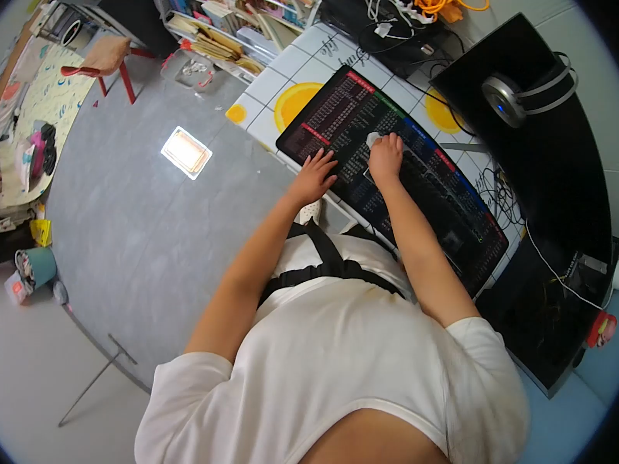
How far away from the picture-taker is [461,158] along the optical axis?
0.54 meters

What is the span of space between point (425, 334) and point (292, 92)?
1.854 ft

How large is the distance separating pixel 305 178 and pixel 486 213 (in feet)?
1.74

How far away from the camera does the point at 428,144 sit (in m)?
0.54

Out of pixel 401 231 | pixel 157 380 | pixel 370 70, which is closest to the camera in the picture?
pixel 157 380

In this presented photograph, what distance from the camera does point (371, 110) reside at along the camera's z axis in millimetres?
522

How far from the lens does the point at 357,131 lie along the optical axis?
0.53m

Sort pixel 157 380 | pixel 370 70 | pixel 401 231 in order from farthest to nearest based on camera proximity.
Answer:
pixel 370 70 > pixel 401 231 > pixel 157 380

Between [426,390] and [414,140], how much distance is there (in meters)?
0.56

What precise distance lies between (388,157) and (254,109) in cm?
33.8

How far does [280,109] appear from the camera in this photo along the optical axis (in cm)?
51.9

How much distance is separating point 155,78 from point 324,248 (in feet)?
5.71

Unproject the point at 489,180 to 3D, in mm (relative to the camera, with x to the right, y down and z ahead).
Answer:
(526, -147, 536)

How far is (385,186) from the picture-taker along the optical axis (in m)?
0.44

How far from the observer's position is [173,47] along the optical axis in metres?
1.11

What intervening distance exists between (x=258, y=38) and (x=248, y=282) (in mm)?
1035

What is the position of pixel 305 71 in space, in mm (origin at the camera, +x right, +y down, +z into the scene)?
(-6, -410, 512)

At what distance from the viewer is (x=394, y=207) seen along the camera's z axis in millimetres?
397

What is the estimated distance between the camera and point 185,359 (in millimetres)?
207

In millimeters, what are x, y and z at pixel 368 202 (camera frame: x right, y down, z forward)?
(143, -71, 562)

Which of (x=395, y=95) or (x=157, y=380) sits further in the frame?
(x=395, y=95)

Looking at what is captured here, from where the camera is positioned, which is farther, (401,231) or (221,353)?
(401,231)
